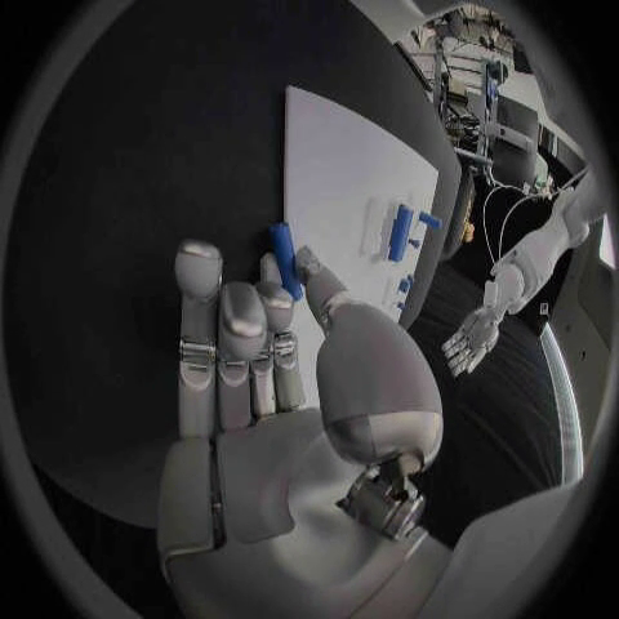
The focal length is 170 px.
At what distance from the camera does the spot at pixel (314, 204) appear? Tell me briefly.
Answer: It's about 13.4 cm away.
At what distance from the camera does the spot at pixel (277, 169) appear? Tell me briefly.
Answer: It's about 10.7 cm away.
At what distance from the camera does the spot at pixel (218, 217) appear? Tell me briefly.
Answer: It's about 9.9 cm away.
